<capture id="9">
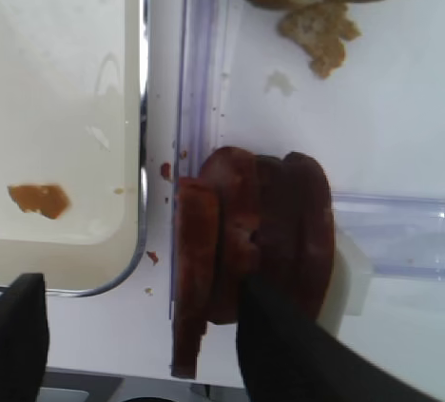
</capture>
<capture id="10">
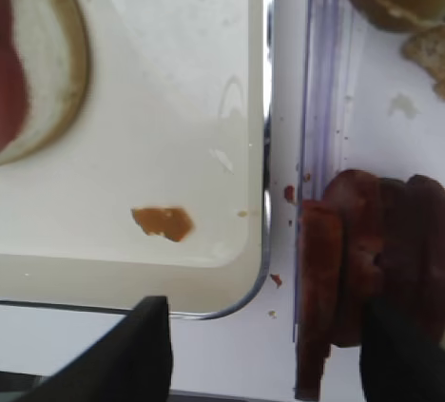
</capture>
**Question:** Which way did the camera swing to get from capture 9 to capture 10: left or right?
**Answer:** left

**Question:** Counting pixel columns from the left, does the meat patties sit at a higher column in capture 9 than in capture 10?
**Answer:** no

